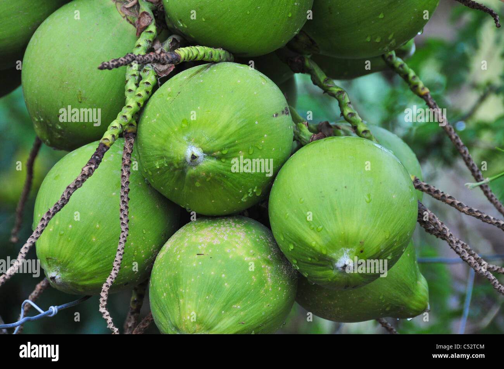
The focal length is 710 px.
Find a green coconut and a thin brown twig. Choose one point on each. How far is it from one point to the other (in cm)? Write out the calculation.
Green coconut: pixel (99, 224), depth ~ 80.0 cm
Thin brown twig: pixel (123, 228), depth ~ 74.9 cm
Gap in the image plane ~ 3.6 cm
Depth gap = 80.0 - 74.9 = 5.1 cm
Total distance = sqrt(gap in the image plane**2 + depth gap**2) = sqrt(3.6**2 + 5.1**2) = 6.2 cm
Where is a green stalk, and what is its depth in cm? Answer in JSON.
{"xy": [131, 84], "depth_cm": 79.4}
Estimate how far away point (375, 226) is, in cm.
73.1
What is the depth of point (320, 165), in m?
0.757
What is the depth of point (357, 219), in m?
0.728
